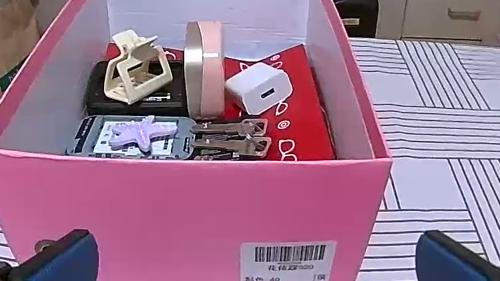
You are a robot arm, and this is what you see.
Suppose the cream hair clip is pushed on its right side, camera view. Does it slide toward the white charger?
No
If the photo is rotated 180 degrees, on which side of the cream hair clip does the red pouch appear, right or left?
Left
